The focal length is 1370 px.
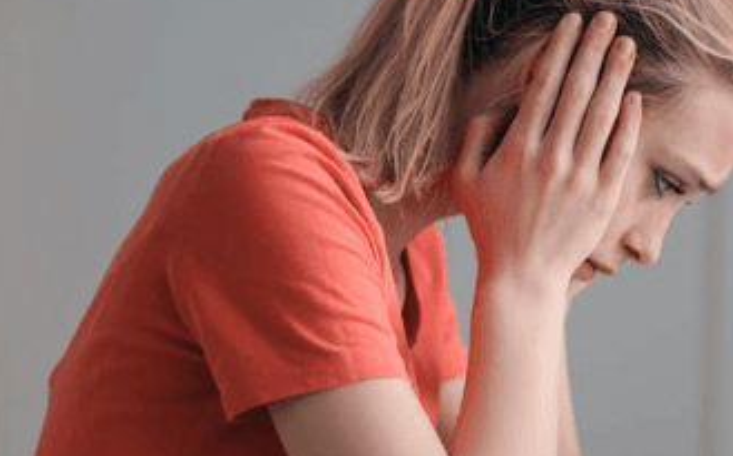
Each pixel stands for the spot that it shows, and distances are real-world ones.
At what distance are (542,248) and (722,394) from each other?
1.05m

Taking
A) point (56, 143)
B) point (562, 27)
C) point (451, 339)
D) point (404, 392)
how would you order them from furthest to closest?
point (56, 143), point (451, 339), point (562, 27), point (404, 392)

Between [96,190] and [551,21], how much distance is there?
3.72ft

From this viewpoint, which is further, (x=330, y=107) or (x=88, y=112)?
(x=88, y=112)

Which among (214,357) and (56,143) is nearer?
(214,357)

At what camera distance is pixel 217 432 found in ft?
2.87

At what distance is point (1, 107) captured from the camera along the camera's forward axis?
2.02 metres

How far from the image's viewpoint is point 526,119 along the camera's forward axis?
0.97 meters

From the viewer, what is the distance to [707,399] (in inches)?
74.0

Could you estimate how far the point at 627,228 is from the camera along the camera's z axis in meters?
1.00

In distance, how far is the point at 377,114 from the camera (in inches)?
39.1

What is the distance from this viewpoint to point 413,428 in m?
0.79

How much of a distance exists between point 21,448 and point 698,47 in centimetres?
132

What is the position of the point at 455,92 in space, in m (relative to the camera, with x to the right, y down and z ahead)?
(0.07, -0.10, 1.04)

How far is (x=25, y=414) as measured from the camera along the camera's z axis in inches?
78.0

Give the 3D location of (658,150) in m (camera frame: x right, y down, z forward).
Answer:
(0.21, -0.06, 0.98)

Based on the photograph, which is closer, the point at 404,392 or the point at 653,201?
the point at 404,392

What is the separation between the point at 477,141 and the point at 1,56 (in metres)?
1.19

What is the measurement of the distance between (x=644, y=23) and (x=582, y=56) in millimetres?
52

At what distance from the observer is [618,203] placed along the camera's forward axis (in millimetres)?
982

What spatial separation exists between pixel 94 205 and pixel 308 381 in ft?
4.14

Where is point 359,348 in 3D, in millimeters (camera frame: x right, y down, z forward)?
(-4, 69, 791)

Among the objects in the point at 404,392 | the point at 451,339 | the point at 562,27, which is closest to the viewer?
the point at 404,392
